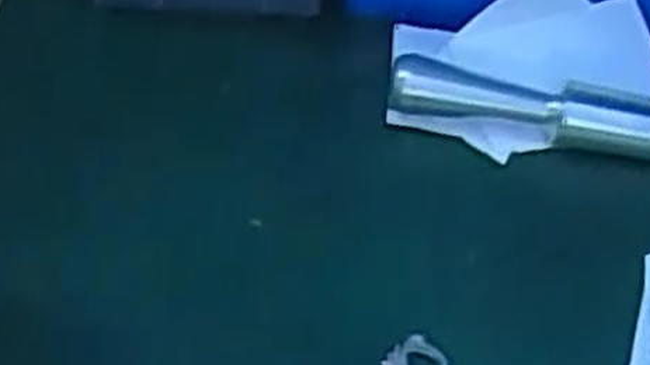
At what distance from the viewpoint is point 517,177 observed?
40.5 cm

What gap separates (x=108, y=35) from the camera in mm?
441

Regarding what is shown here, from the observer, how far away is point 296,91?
438 millimetres

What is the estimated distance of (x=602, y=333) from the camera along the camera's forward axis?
0.364 meters

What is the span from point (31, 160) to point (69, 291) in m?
0.076

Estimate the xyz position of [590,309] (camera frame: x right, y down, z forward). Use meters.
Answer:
(0.086, 0.041, 0.369)

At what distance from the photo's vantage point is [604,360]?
358 mm

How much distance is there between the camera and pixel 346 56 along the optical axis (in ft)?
1.437

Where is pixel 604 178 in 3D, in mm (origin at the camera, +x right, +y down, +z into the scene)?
(99, -1, 406)

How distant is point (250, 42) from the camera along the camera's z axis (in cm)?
45.7

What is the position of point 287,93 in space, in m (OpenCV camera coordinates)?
(-0.015, -0.035, 0.439)

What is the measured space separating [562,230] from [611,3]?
3.59 inches

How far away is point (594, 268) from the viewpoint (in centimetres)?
38.0

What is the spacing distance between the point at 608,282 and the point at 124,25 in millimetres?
210

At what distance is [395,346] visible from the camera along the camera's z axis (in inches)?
13.68

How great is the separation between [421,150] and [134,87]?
4.56 inches
